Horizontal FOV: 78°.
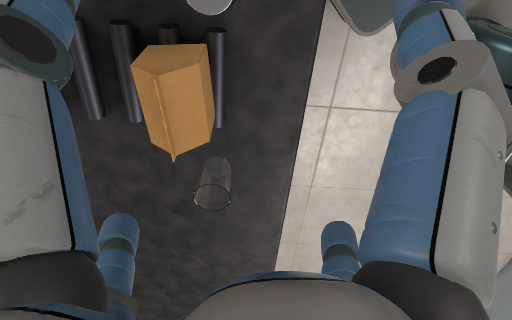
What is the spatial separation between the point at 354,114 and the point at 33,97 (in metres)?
1.54

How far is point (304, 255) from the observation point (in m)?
2.15

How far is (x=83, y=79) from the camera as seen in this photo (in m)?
0.50

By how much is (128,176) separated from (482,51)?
26.51 inches

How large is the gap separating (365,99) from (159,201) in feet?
3.62

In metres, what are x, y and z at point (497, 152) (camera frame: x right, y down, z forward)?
(0.048, -0.001, 0.062)

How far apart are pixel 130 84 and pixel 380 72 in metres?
1.18

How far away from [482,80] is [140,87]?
15.92 inches

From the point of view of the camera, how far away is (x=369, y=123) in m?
1.53

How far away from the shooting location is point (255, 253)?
81.7cm

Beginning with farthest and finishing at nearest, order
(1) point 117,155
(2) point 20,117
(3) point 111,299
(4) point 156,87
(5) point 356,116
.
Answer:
(5) point 356,116, (1) point 117,155, (4) point 156,87, (3) point 111,299, (2) point 20,117

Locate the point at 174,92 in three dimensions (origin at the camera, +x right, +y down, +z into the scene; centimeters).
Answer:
(-10.2, -8.5, 39.5)

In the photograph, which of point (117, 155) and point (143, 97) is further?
point (117, 155)

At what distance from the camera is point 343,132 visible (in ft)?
5.11

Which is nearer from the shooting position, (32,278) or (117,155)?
(32,278)

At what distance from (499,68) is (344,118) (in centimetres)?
128.4

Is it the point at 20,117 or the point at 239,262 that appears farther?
the point at 239,262

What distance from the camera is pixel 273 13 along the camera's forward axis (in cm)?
46.9

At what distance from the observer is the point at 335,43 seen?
1.30 metres

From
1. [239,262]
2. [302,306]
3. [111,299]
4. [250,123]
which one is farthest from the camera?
[239,262]

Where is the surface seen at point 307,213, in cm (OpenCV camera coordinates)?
(31.2, 32.4, 190.5)

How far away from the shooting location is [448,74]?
0.07 meters

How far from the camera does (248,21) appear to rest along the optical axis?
476 millimetres
